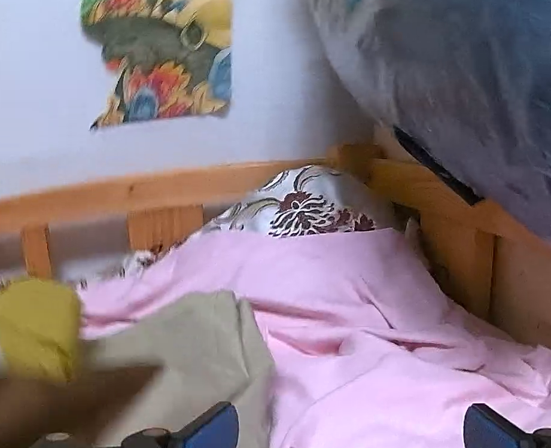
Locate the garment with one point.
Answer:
(190, 343)

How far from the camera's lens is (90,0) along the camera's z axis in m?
0.667

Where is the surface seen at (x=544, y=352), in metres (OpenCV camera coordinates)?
(0.203, 0.093, 0.283)

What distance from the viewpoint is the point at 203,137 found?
73.5cm

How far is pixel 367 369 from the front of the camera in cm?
27.0

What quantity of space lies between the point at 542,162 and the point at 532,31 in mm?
65

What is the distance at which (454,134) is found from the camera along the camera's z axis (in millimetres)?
254

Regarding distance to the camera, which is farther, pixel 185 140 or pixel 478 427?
pixel 185 140

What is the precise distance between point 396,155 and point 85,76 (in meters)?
0.533

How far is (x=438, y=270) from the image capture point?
459mm

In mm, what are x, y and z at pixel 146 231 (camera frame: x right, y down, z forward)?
(-200, 7, 672)

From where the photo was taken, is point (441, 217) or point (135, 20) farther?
point (135, 20)

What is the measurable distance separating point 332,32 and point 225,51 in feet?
0.984

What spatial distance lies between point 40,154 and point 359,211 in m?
0.561

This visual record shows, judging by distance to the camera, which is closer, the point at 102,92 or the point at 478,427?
the point at 478,427

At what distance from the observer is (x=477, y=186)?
0.268 meters

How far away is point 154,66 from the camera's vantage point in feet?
2.311

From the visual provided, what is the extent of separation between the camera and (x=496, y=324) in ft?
1.259
